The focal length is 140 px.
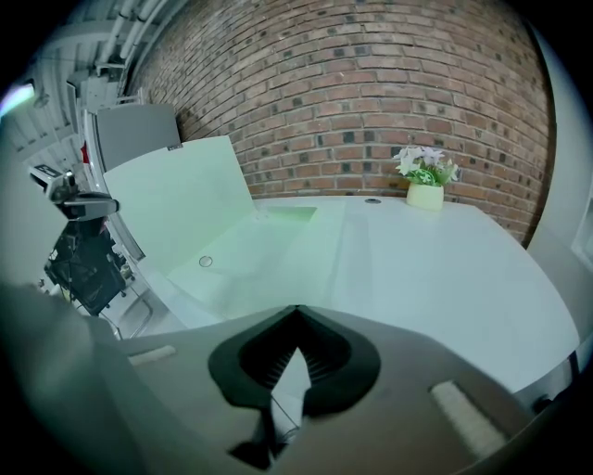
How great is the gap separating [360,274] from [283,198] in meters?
0.526

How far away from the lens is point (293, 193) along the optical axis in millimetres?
661

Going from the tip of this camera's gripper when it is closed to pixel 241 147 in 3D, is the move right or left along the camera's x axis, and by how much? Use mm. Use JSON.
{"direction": "left", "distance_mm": 269}

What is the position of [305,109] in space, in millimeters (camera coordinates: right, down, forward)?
(37, -498, 435)

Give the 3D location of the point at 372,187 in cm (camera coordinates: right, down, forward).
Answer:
(31.1, -19.9, 51.4)

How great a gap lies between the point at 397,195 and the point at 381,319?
0.533 m

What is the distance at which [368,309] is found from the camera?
161mm

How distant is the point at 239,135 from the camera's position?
22.95 inches

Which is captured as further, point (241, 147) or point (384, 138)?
point (241, 147)

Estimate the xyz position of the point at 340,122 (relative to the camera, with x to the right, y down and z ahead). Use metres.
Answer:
(0.167, -0.424, 0.425)

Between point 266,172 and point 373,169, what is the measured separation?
1.589ft

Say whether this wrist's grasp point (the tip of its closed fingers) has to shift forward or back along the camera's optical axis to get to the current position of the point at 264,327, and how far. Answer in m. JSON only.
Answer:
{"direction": "back", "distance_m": 0.032}

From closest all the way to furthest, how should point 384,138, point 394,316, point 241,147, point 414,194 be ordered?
1. point 394,316
2. point 414,194
3. point 384,138
4. point 241,147

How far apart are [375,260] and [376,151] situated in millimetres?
444

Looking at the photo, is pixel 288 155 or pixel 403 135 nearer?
pixel 403 135

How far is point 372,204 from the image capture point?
0.435 meters

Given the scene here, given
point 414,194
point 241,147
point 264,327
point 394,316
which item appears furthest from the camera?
point 241,147

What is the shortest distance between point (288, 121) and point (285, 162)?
0.176 meters

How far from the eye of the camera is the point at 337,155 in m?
0.498

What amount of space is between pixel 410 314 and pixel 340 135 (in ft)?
1.899

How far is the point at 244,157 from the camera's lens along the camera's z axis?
642 millimetres

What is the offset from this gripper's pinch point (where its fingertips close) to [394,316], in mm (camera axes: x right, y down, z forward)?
(133, 49, 36)

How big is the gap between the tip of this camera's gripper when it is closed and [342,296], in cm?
11.4

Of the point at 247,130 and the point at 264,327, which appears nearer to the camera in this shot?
the point at 264,327

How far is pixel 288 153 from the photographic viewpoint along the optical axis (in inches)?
22.13

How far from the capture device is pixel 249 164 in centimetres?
65.5

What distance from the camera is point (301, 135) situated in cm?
50.2
